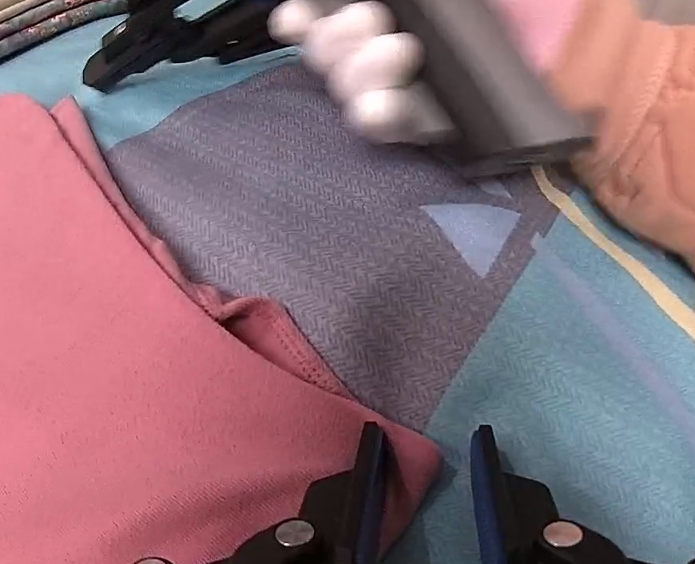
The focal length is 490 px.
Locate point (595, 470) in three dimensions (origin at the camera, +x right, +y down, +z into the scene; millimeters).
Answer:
(65, 50, 112)

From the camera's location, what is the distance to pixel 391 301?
146 mm

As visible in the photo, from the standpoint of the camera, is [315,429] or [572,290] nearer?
[315,429]

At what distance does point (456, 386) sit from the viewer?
0.128 m

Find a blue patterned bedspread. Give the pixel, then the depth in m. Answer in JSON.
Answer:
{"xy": [601, 405], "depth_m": 0.125}

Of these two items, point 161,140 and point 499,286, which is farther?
point 161,140

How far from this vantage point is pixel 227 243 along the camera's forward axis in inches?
6.23

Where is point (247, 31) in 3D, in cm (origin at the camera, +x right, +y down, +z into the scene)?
(-5.3, -12.1, 21.4)

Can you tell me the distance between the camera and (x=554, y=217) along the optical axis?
0.178m

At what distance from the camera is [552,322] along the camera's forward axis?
0.471 feet

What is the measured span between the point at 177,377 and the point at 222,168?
96 millimetres

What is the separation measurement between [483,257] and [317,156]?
78 mm

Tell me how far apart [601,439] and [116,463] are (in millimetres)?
128

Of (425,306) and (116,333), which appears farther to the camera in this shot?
(425,306)

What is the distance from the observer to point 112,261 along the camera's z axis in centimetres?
13.4

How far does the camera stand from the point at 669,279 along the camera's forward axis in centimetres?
16.3

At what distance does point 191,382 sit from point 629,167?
16.0 cm

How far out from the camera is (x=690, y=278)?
0.166 m
